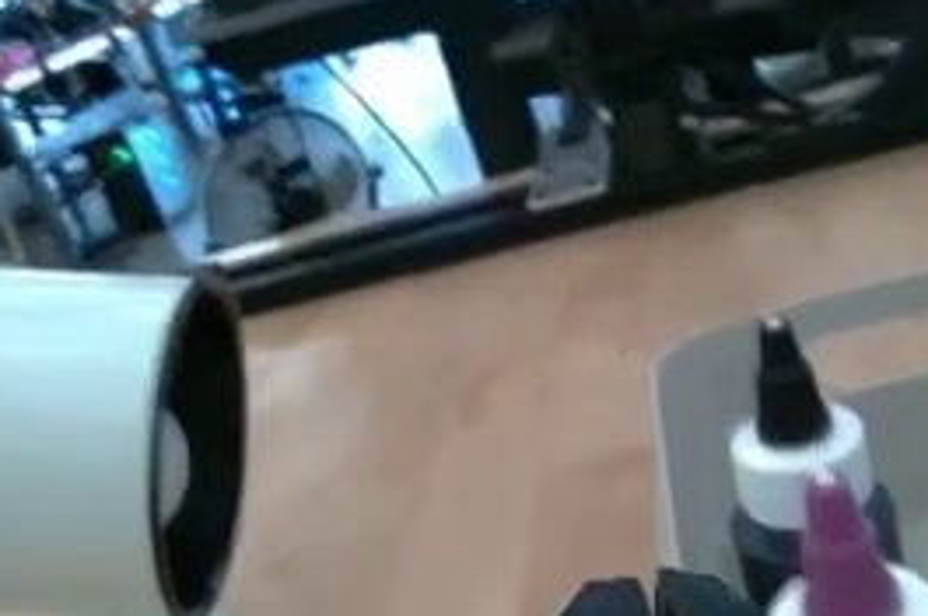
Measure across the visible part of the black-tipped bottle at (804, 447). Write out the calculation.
True size ≈ 2.9 cm
Endpoints: (732, 473), (864, 427)
Size in pixels = √((864 - 732)² + (473 - 427)²) = 140 px
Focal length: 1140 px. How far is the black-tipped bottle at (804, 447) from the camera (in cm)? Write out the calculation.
Distance from the camera = focal length × true size / size in pixels = 1140 × 2.9 / 140 = 23.6 cm
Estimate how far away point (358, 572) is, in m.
0.430
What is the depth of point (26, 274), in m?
0.335
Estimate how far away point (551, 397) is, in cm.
51.5
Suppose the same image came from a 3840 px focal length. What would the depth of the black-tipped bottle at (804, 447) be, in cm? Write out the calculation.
Distance from the camera = focal length × true size / size in pixels = 3840 × 2.9 / 140 = 79.5 cm
